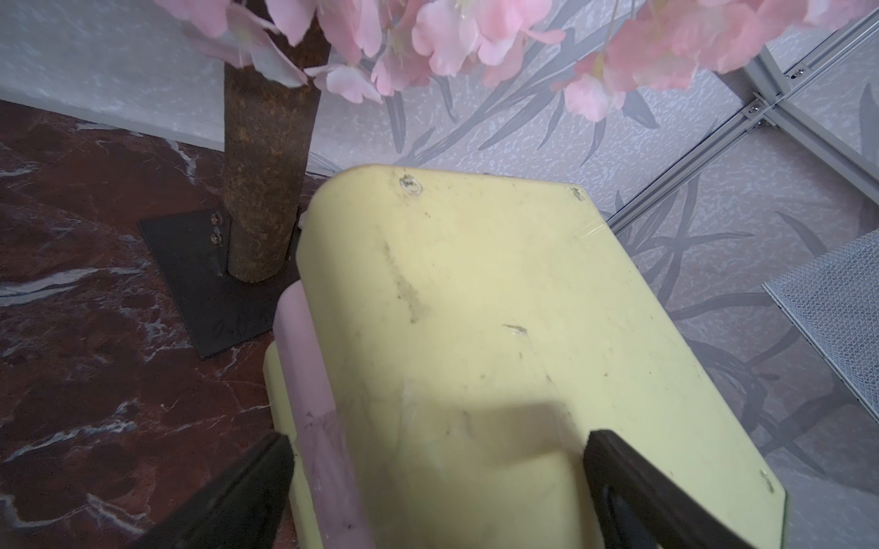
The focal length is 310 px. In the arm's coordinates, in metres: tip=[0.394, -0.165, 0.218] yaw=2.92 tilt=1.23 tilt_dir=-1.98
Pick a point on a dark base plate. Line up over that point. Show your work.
Dark base plate: at (200, 279)
Going straight down, the gripper lands at: (438, 447)
Error right in the image: about -0.138 m
Error up in the image: about 0.154 m
Image right, in the arm's axes = (cos(yaw), sin(yaw)) = (cos(2.92), sin(2.92)) = (-0.976, 0.220)
Image up, in the arm's axes = (-sin(yaw), cos(yaw)) = (-0.220, -0.976)
Move = error right * image right + error up * image up = -0.138 * (-0.976, 0.220) + 0.154 * (-0.220, -0.976) = (0.101, -0.181) m
Target = tip + move = (0.394, -0.165) + (0.101, -0.181) = (0.495, -0.346) m
Length of the move = sqrt(0.101^2 + (-0.181)^2) = 0.207 m
Lined up before the move (within 0.02 m)? 0.207 >= 0.02, so no
